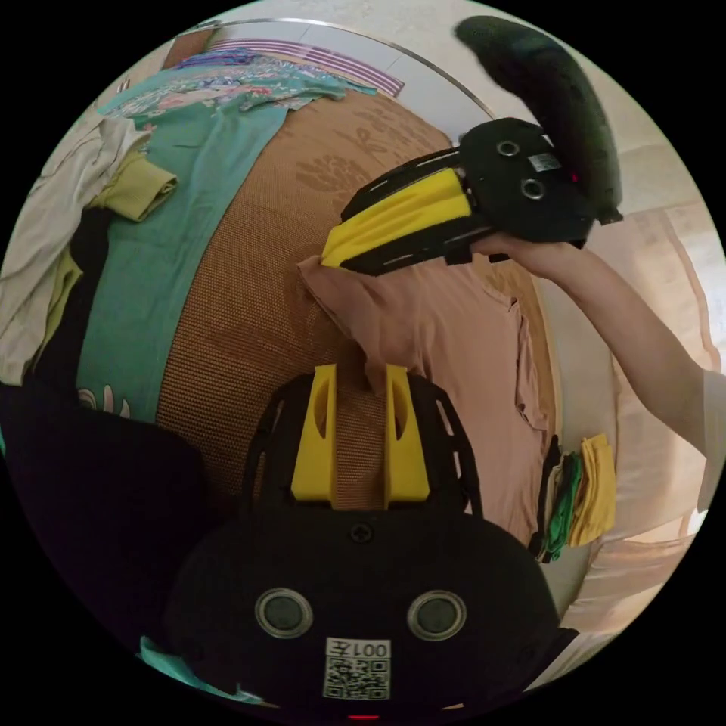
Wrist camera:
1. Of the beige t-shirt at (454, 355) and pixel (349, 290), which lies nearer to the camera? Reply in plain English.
Pretty sure it's pixel (349, 290).
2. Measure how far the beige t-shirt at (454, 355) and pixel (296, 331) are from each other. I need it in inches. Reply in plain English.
Straight line: 11.4 inches.
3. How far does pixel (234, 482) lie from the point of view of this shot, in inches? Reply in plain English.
Roughly 6.8 inches.
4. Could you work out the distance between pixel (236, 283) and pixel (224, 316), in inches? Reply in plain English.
Looks like 1.7 inches.
